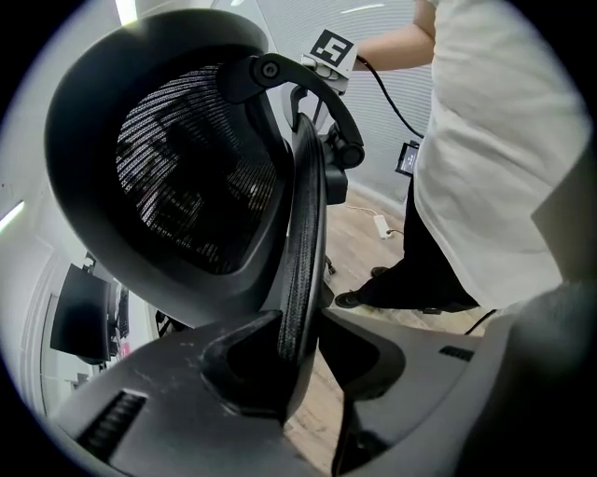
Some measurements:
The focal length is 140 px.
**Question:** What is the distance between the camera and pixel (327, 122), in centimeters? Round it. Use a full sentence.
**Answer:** The z-distance from the camera to pixel (327, 122) is 105 centimeters.

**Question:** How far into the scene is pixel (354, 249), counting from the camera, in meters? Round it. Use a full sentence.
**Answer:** The camera sees pixel (354, 249) at a depth of 1.16 meters.

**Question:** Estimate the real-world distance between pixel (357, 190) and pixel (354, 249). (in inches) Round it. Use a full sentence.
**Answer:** The estimated distance from pixel (354, 249) to pixel (357, 190) is 27 inches.

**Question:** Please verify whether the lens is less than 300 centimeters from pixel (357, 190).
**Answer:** yes

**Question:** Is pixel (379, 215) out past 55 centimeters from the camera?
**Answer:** yes

